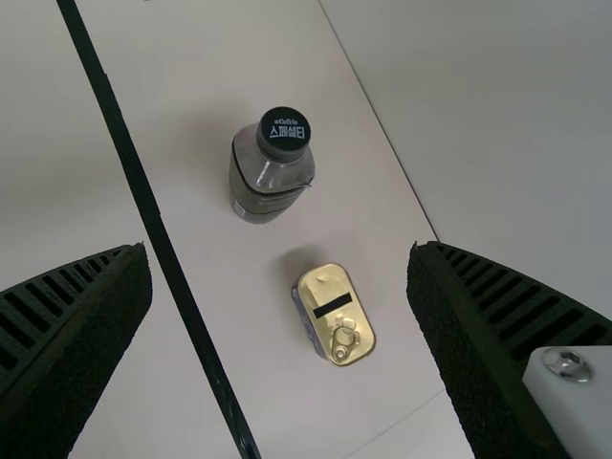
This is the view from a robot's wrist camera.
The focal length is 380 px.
| proximity winner point (538, 111) vs point (452, 189) | point (538, 111) |
| straight-line distance point (452, 189) to point (573, 18) | 19.9cm |
| nearer item, point (573, 18) vs point (344, 51) | point (573, 18) |
| point (56, 153) depth | 39.1cm |
| point (311, 109) camera range | 48.3cm |
| measured depth of point (454, 322) | 8.1cm |
